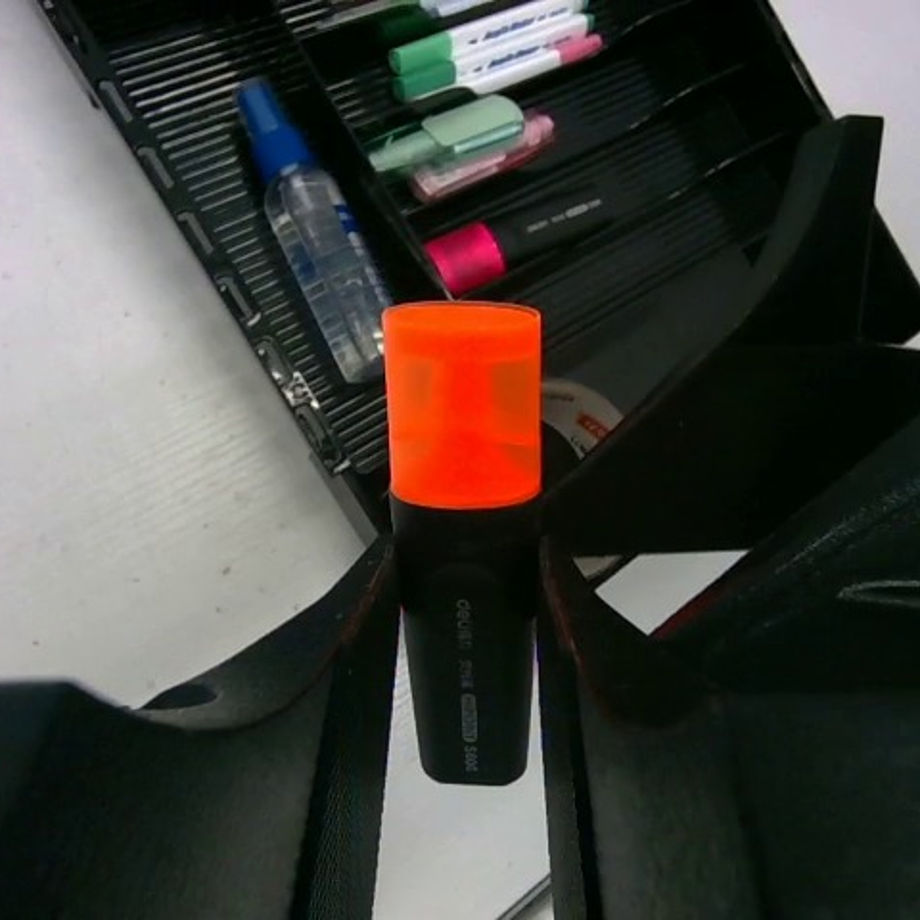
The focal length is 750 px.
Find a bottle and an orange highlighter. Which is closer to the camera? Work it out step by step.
Bottle: pixel (315, 230), depth: about 30.0 cm
Orange highlighter: pixel (460, 359), depth: about 11.5 cm
Compare the depths: 11.5 < 30.0
Answer: orange highlighter
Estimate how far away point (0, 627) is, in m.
0.268
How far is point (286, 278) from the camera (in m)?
0.320
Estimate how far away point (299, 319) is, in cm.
31.9
